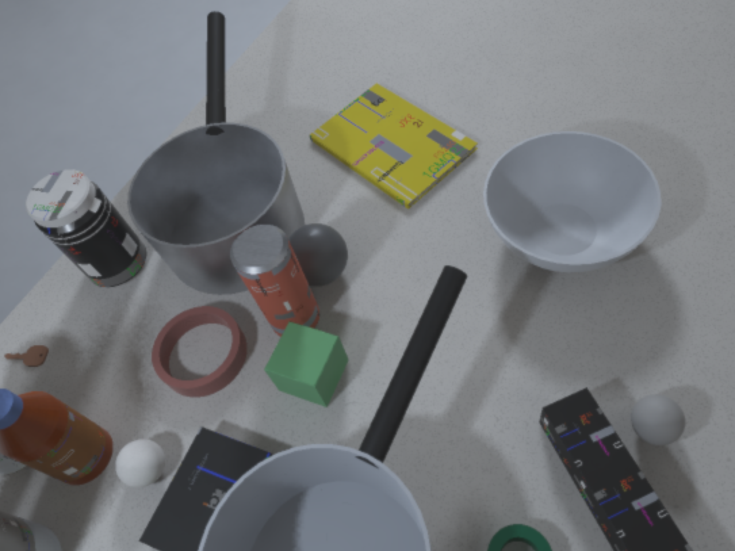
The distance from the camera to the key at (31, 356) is 682 millimetres.
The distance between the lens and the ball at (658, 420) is 504 millimetres.
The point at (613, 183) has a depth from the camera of 656 millimetres.
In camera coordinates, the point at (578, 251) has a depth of 645 millimetres.
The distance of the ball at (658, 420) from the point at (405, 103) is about 486 millimetres.
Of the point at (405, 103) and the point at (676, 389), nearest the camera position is the point at (676, 389).
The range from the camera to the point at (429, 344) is 497 millimetres.
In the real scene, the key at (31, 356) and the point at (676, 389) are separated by 656 millimetres, point to point.
